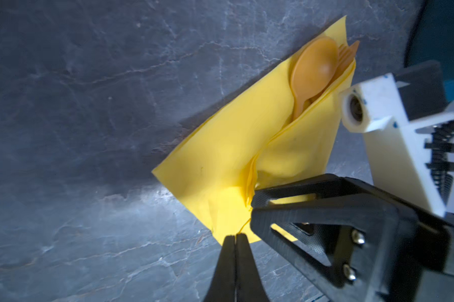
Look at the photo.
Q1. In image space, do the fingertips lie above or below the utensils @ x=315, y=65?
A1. below

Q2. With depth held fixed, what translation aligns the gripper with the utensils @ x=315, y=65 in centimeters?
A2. right: 7 centimetres, up: 8 centimetres

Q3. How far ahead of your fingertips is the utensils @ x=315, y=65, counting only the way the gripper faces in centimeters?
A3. ~9 centimetres

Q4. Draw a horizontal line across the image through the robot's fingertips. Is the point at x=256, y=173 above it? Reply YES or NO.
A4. YES

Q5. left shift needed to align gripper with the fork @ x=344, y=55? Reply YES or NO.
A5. NO

